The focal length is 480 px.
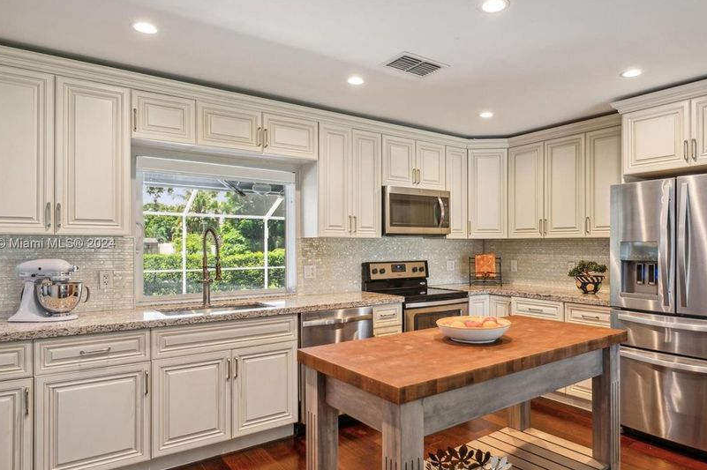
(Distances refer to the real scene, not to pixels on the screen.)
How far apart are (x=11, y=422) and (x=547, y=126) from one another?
441 centimetres

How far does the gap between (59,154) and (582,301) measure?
3674mm

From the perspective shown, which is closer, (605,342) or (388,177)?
(605,342)

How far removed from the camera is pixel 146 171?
3593 mm

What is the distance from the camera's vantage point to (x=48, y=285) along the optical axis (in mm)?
2853

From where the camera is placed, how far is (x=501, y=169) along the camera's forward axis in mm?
4817

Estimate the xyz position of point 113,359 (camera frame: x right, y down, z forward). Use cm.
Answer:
(-131, 69, 281)

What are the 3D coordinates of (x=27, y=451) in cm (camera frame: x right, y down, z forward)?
(-162, 109, 259)

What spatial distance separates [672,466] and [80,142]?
402 centimetres

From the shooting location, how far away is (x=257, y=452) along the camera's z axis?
3215 mm

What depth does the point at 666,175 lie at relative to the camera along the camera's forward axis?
339cm

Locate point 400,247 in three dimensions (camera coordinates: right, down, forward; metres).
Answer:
(0.47, 0.12, 4.75)

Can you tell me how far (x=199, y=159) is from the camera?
12.4 feet

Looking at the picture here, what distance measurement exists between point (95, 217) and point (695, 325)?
3.71 metres

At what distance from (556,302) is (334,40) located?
268 cm

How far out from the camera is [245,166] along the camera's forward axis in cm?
396

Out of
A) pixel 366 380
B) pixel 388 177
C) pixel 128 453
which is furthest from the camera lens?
pixel 388 177

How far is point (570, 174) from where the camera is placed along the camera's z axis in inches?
165

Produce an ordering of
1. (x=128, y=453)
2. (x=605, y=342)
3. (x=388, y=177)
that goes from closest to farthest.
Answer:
(x=605, y=342)
(x=128, y=453)
(x=388, y=177)

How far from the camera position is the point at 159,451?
2.92 metres

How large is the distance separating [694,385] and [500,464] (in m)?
1.53

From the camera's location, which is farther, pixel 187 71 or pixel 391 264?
pixel 391 264

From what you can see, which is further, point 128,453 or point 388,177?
point 388,177
